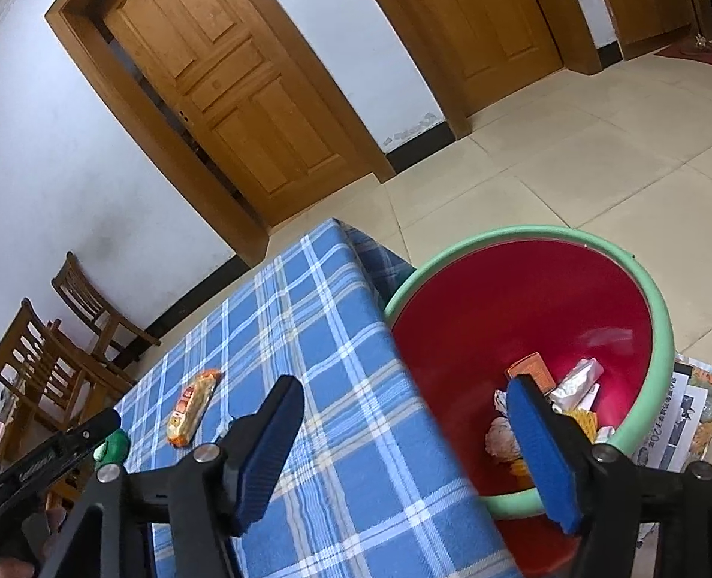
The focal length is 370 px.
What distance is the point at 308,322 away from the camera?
359mm

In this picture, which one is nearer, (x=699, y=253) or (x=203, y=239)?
(x=699, y=253)

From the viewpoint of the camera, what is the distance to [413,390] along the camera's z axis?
0.233m

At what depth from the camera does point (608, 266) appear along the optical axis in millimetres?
240

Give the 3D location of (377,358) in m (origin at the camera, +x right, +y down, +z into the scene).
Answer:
(0.016, 0.052, 0.271)

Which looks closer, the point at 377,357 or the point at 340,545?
the point at 340,545

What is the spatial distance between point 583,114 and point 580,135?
0.194 metres

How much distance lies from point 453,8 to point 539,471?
2084 millimetres

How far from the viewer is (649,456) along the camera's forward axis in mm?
288

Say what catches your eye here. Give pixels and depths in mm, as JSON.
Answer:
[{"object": "packet", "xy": [193, 406], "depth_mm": 364}]

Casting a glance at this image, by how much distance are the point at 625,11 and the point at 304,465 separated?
2399 mm

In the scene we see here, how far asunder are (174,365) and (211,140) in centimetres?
182.3

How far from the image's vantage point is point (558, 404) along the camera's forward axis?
371mm

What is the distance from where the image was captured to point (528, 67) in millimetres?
1660

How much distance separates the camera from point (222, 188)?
2010 mm

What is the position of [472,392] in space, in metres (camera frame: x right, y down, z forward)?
(0.139, 0.126, 0.418)

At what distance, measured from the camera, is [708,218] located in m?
0.630

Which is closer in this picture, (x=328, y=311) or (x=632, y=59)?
(x=328, y=311)
